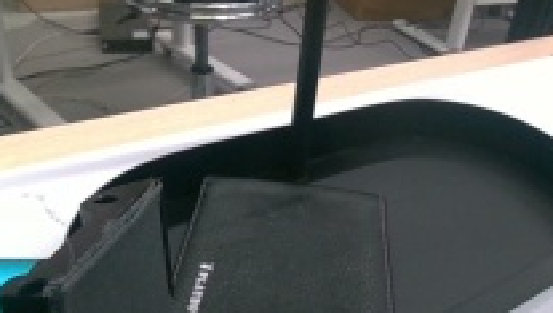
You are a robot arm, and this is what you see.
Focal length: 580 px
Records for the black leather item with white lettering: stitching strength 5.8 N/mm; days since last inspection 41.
<question>Who is nearer to the camera, the wallet @ <287, 271> or the tray @ <532, 175>?</question>
<answer>The wallet.</answer>
<question>Is it the spot at pixel <44, 65> or the thin black post @ <316, 20> that's farther from the camera?</question>
<answer>The spot at pixel <44, 65>.</answer>
<question>What's the length of the vector from the wallet @ <287, 271> to the tray @ <532, 175>? [cm]</question>
<answer>19.3 centimetres.</answer>
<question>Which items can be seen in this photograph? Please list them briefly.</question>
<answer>Wallet, tray, thin post, desk, stool, cables</answer>
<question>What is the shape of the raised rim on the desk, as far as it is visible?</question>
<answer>Elongated with rounded ends</answer>
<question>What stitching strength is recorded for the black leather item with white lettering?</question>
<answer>The recorded stitching strength is 5.8 N/mm.</answer>
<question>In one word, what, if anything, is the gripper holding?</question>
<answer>Nothing</answer>
